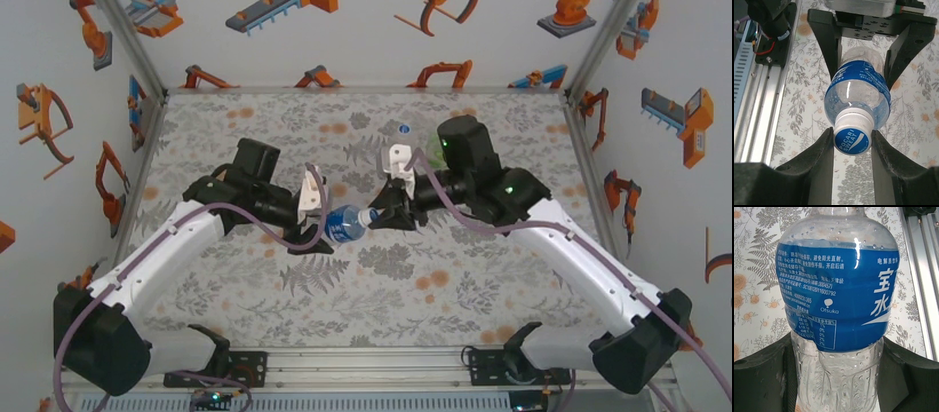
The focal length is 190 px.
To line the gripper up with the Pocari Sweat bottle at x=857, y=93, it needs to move 0.3 centimeters to the right.
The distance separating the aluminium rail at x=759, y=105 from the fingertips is 35.5 centimeters.
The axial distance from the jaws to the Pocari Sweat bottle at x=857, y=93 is 3.0 centimeters.
